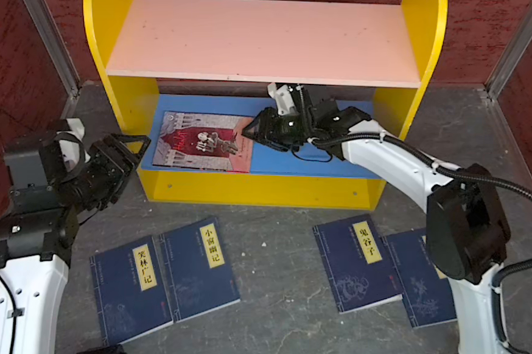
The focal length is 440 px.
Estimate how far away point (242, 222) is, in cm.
97.1
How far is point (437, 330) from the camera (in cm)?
83.0
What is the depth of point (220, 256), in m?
0.909
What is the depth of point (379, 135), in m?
0.656
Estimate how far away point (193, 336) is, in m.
0.822
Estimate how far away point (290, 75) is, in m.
0.679
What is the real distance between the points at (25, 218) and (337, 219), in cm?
65.0
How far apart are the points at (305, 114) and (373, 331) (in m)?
0.437
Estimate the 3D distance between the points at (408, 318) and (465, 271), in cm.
35.2
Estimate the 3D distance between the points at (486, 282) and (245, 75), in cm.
44.2
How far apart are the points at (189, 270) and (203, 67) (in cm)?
43.9
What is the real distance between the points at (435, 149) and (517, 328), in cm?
43.7
